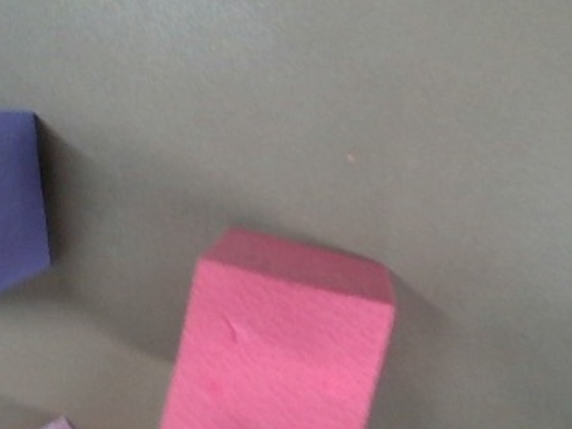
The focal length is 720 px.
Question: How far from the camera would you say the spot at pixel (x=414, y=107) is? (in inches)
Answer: 10.2 in

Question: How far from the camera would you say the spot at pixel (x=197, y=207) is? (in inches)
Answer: 10.7 in

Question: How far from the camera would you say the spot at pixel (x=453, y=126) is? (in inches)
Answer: 10.2 in

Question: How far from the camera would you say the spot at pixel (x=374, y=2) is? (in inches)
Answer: 10.1 in

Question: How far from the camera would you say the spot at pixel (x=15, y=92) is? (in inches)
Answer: 10.7 in

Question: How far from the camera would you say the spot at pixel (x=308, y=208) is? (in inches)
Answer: 10.5 in

